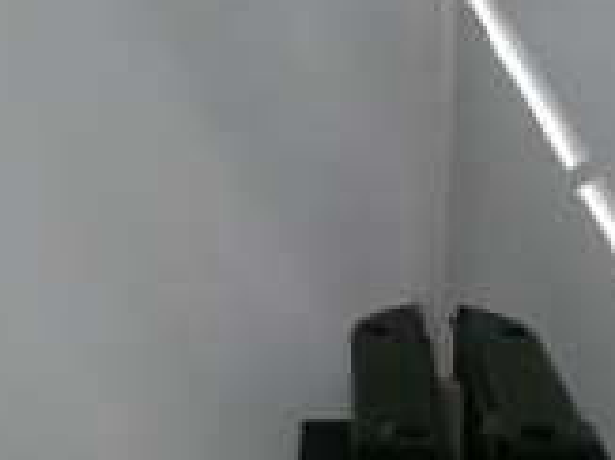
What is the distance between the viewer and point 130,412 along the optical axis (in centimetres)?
11.2

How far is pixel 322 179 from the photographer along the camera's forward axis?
0.395ft

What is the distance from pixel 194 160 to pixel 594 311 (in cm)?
6.2

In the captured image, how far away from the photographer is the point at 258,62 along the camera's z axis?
0.124m

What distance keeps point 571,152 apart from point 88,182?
71 millimetres

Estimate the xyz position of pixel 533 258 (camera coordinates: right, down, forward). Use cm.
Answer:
(3.3, 0.4, 11.9)

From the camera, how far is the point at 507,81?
0.125 meters

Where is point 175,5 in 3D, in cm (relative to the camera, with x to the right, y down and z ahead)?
(-1.9, -3.3, 12.5)

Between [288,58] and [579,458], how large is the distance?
0.078 meters

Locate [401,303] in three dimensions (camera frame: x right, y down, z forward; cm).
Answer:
(1.4, 1.1, 11.7)

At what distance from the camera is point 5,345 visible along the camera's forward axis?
11.3 centimetres

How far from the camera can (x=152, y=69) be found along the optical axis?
123 millimetres

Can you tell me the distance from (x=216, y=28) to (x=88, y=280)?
1.63 inches

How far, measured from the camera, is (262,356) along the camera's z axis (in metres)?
0.114

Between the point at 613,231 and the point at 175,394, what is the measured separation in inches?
2.67

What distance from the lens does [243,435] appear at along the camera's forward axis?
0.112m

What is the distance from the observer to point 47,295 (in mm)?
115

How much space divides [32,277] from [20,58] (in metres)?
0.032
